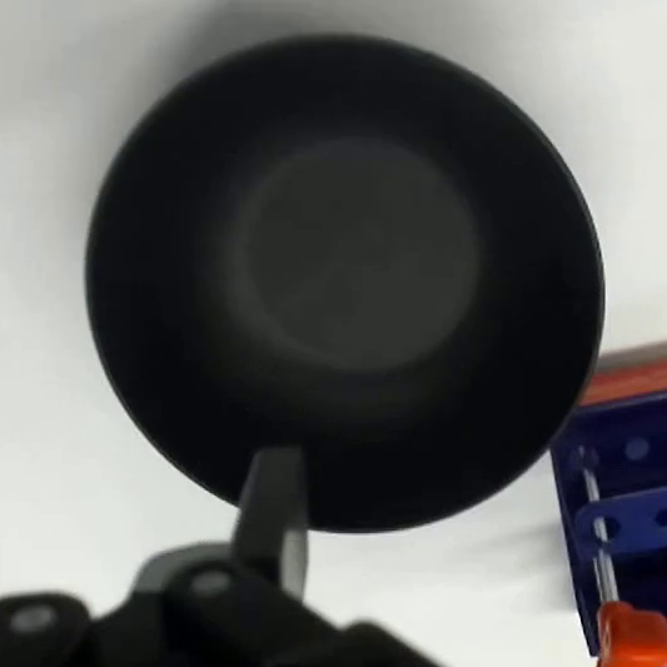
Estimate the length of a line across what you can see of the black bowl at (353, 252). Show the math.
Physical size ~ 18.0 cm
Opposite edges: (95, 201), (594, 362)
Size in the image = sqrt((594 - 95)**2 + (362 - 201)**2) = 524 px
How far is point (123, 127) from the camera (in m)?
0.36
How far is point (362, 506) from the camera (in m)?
0.37
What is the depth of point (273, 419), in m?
0.39
